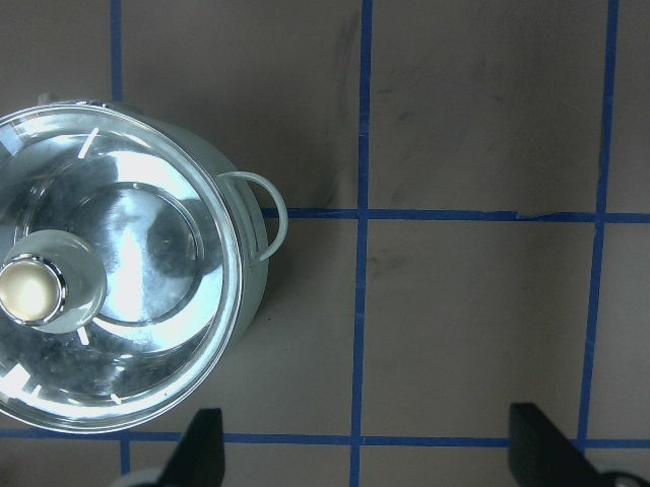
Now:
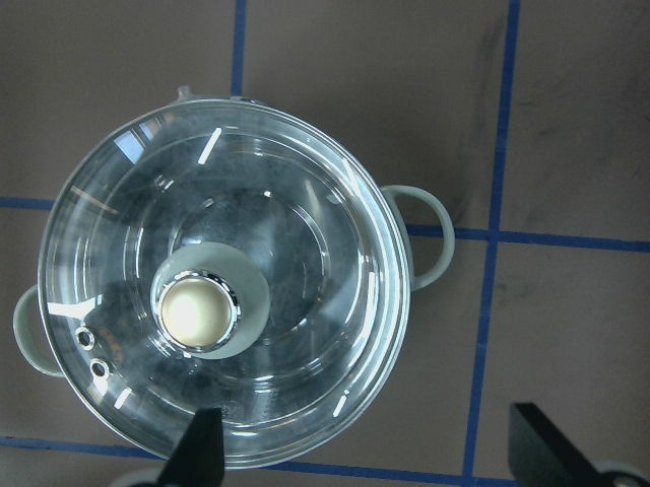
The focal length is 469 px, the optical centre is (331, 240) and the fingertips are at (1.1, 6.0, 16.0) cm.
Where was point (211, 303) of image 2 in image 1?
[42, 284]
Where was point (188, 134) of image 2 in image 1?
[44, 138]
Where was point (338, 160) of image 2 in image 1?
[175, 152]
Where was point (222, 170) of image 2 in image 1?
[93, 169]
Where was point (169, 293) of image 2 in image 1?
[5, 272]
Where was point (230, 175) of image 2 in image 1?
[101, 173]
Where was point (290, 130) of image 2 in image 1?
[133, 128]
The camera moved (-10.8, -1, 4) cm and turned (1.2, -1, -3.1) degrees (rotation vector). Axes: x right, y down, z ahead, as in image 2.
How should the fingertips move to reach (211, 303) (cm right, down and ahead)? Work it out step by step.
In image 1: (42, 284)
Lens distortion: small
Without the rotation = (42, 284) rotated by (-1.2, 1, 3.1) degrees = (50, 278)
Shift in x = 50 - 211 = -161 px
Pixels from centre = 50 - 331 = -281 px
Depth = (focal length * move right - pixels from centre * move ahead) / shift = (469 * (-10.8) - (-281) * 4) / (-161) = (-5065.2 - (-1124)) / (-161) = -3941.2 / (-161) = 24.5 cm
Right of the camera = (x - centre x) * depth / focal length = (211 - 331) * 24.5 / 469 = -6.3 cm
Down from the camera = (y - centre y) * depth / focal length = (303 - 240) * 24.5 / 469 = 3.3 cm
Offset = (right, down, depth) - fingertips = (-6.3, 3.3, 24.5) - (1.1, 6.0, 16.0) = (-7.4, -2.7, 8.5) cm
Between the fingers? no
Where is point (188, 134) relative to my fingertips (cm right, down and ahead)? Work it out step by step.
In image 1: (44, 138)
Lens distortion: small
Without the rotation = (44, 138) rotated by (-1.2, 1, 3.1) degrees = (62, 134)
Shift in x = 62 - 188 = -126 px
Pixels from centre = 62 - 331 = -269 px
Depth = (focal length * move right - pixels from centre * move ahead) / shift = (469 * (-10.8) - (-269) * 4) / (-126) = (-5065.2 - (-1076)) / (-126) = -3989.2 / (-126) = 31.7 cm
Right of the camera = (x - centre x) * depth / focal length = (188 - 331) * 31.7 / 469 = -9.7 cm
Down from the camera = (y - centre y) * depth / focal length = (134 - 240) * 31.7 / 469 = -7.2 cm
Offset = (right, down, depth) - fingertips = (-9.7, -7.2, 31.7) - (1.1, 6.0, 16.0) = (-10.8, -13.2, 15.7) cm
Between the fingers? no
